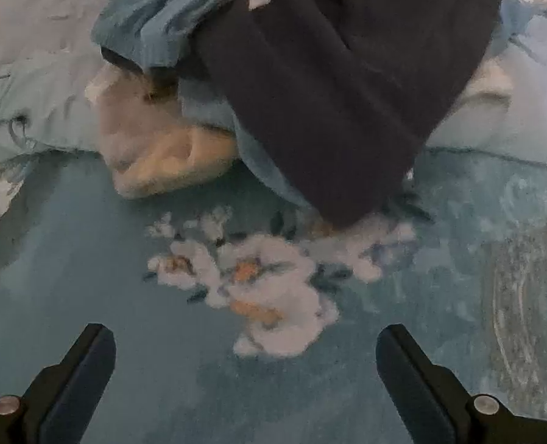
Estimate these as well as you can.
The Euclidean distance from the teal floral bed sheet located at (98, 235) to the spot at pixel (315, 363) measures 0.253 metres.
Relative to the camera, the teal floral bed sheet located at (98, 235) sits at a depth of 0.357 metres.
Of the spot at pixel (70, 382) and the spot at pixel (127, 118), the more distant from the viewpoint is the spot at pixel (127, 118).
The spot at pixel (315, 363) is at a depth of 0.239 metres.
The z-distance from the camera to the dark navy garment located at (354, 70) is 0.256 metres.
The distance separating the spot at pixel (498, 221) and the spot at pixel (183, 429) is roughly 0.287 metres.
The range from the camera to the spot at pixel (502, 298) is 0.231 metres.
For the spot at pixel (498, 221) versus the spot at pixel (183, 429), the deeper object is the spot at pixel (498, 221).
